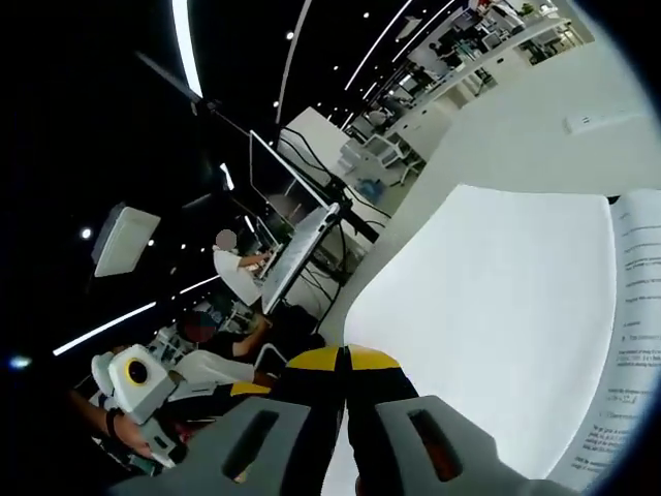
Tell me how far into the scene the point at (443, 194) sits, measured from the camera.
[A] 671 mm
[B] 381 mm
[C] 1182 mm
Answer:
B
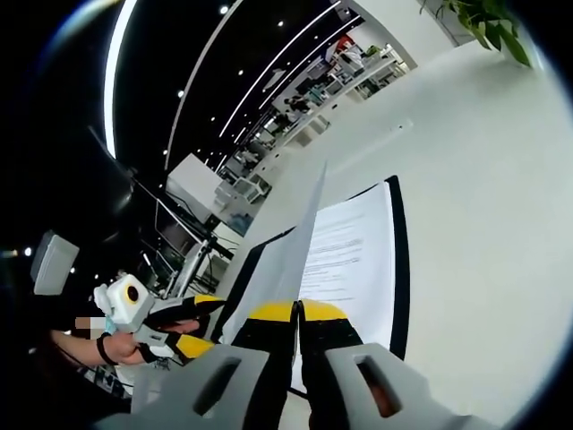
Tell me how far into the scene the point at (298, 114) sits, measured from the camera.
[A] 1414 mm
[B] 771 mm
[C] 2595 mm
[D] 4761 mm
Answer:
D
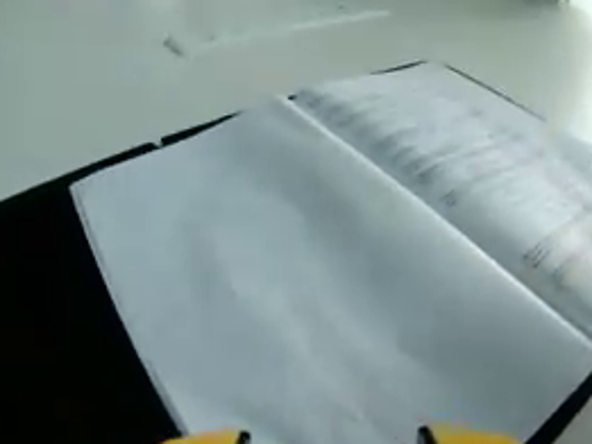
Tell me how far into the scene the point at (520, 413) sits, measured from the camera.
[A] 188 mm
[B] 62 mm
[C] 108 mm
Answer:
A
